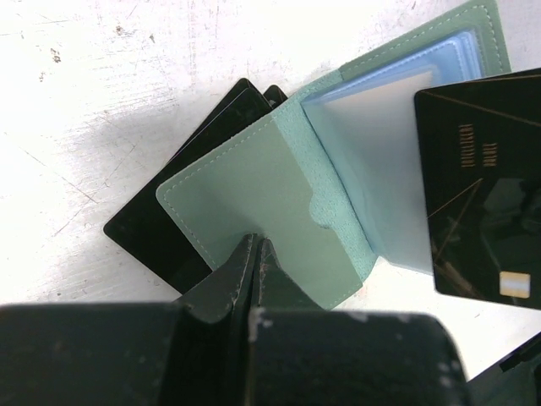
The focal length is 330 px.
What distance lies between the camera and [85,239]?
0.424 ft

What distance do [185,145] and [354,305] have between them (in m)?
0.13

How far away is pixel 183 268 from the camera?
0.15 meters

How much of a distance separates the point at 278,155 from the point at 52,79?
0.287ft

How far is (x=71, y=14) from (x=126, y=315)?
0.12 m

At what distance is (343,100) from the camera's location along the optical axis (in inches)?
5.07

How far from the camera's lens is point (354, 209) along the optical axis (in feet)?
0.53

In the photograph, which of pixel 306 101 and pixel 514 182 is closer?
pixel 514 182

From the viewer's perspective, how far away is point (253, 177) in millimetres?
142

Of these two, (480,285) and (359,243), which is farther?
(359,243)

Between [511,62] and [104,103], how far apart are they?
235 mm

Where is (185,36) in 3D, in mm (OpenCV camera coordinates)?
(-33, -67, 130)

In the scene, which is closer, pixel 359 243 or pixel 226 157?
pixel 226 157

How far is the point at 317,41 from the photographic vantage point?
0.499ft

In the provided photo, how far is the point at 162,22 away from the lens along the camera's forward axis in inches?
4.94

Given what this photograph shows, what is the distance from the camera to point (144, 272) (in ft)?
0.46

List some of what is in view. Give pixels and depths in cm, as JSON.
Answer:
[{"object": "black credit card", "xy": [483, 169], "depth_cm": 10.4}]

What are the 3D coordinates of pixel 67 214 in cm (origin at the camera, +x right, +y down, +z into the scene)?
(-7.6, 0.3, 12.5)
